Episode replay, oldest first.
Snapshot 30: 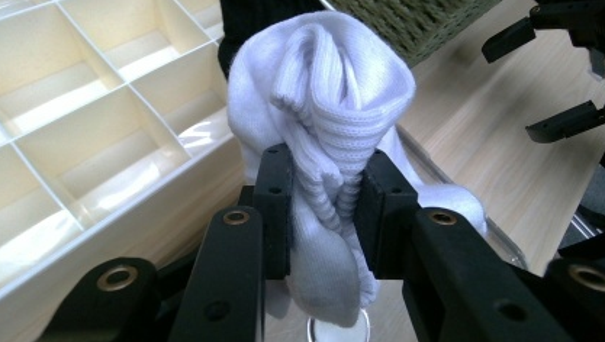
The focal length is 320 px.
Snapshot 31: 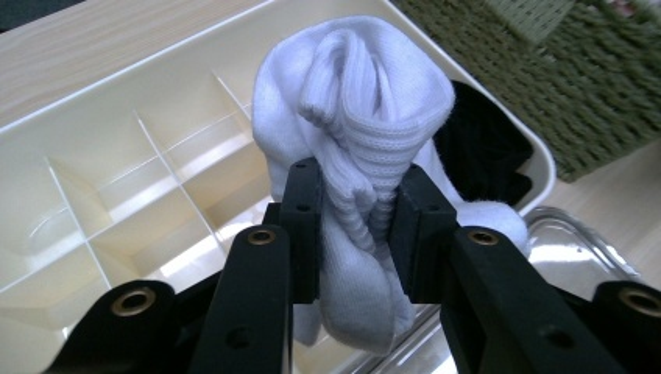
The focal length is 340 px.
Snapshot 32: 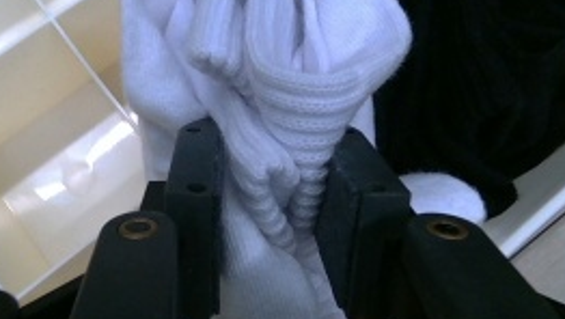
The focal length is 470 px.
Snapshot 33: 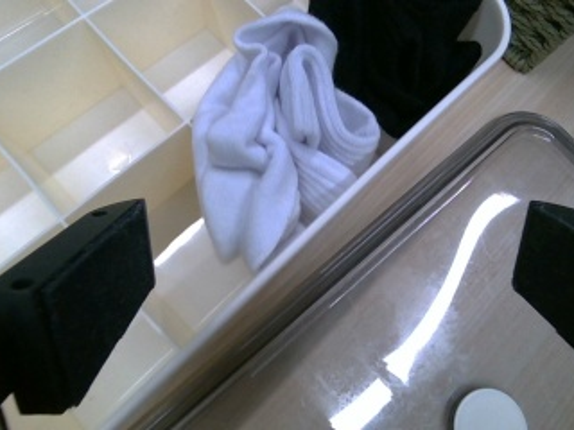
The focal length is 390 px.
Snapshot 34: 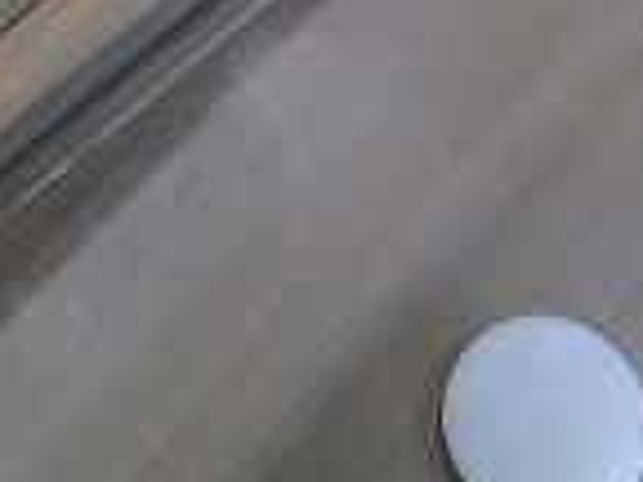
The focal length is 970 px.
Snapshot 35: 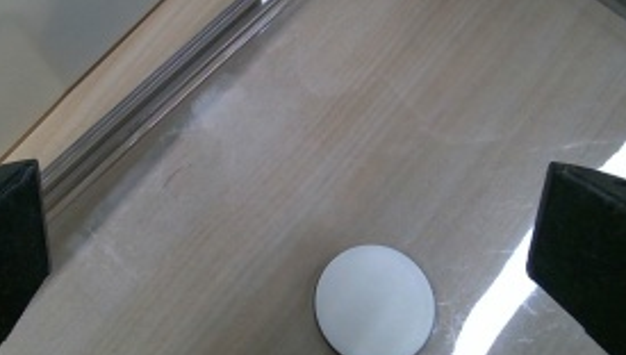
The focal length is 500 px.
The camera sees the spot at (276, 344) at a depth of 148 mm.
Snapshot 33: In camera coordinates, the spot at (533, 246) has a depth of 84 mm.
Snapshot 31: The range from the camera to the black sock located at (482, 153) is 183 mm.
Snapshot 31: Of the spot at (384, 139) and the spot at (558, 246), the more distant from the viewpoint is the spot at (558, 246).
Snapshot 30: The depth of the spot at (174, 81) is 192 mm.
